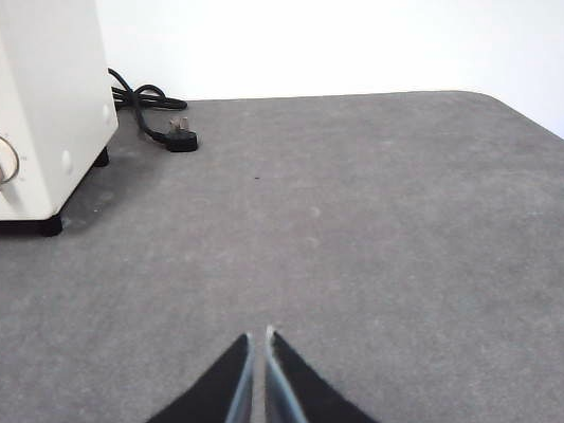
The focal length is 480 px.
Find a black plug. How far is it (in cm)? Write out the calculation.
Location: (181, 140)
Edge pixels: (166, 134), (196, 134)
Span in pixels = 196 - 166 = 30 px
Real span ≈ 3.5 cm
Depth = focal length × real span / span in pixels = 480 × 3.5 / 30 = 56.0 cm
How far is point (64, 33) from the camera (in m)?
0.392
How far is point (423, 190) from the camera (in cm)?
47.4
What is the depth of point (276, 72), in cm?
71.0
